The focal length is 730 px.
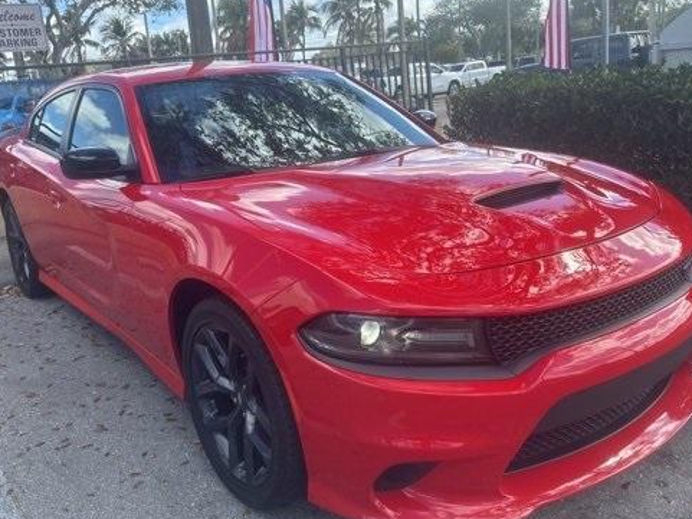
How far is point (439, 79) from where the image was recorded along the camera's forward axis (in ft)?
122

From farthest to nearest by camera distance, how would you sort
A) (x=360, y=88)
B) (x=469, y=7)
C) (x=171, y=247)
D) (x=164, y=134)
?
(x=469, y=7) > (x=360, y=88) > (x=164, y=134) > (x=171, y=247)

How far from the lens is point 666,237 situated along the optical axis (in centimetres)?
261

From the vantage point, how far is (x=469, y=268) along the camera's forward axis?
2.16 metres

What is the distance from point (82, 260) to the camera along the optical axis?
383cm

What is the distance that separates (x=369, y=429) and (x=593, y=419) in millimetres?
805

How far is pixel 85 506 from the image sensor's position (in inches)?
108

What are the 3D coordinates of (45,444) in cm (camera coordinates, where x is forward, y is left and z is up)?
(323, 136, -84)

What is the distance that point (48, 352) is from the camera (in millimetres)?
4312

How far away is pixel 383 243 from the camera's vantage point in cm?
225

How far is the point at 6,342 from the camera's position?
4530 mm

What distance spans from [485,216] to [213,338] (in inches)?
41.3

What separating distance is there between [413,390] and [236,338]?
0.69 metres

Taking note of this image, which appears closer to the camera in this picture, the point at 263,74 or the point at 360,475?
the point at 360,475

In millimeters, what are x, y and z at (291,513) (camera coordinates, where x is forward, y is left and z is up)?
(2608, 197, -917)

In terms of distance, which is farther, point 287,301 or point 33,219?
point 33,219

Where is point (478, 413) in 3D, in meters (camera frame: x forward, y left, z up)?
(2.00, -0.36, -0.42)

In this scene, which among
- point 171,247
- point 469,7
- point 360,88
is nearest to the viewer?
point 171,247

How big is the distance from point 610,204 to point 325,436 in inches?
54.4

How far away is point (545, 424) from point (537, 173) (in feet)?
3.86

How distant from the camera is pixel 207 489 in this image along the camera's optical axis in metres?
2.81

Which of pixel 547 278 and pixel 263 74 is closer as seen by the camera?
pixel 547 278

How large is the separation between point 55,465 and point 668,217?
8.75ft
